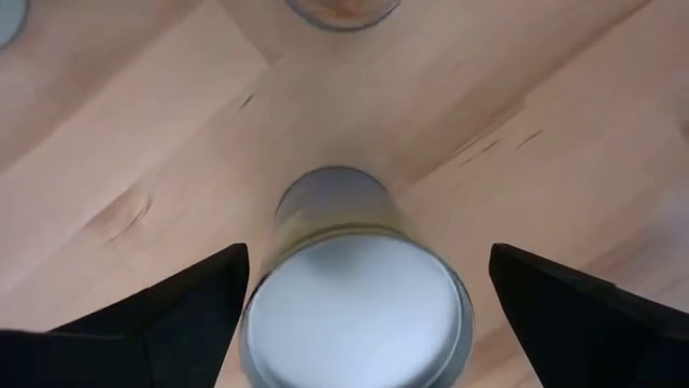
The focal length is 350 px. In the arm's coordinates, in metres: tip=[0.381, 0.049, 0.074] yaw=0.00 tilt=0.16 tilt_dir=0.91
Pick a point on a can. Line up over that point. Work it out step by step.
Can: pixel (357, 319)
Spot straight below the gripper: (373, 256)
Gap right in the image ≈ -0.006 m
Gap up in the image ≈ -0.014 m
Image right, in the arm's axes = (cos(yaw), sin(yaw)) = (cos(0.00), sin(0.00)) = (1.000, 0.000)
Image up, in the arm's axes = (-sin(yaw), cos(yaw)) = (0.000, 1.000)
Move = gap right · image right + gap up · image up = -0.006 · (1.000, 0.000) + (-0.014) · (0.000, 1.000) = (-0.006, -0.014) m
Goal = tip + move = (0.381, 0.049) + (-0.006, -0.014) = (0.375, 0.035) m
Length of the move = √((-0.006)² + (-0.014)²) = 0.015 m
Lined up already (within 0.02 m)? 0.015 < 0.02, so yes
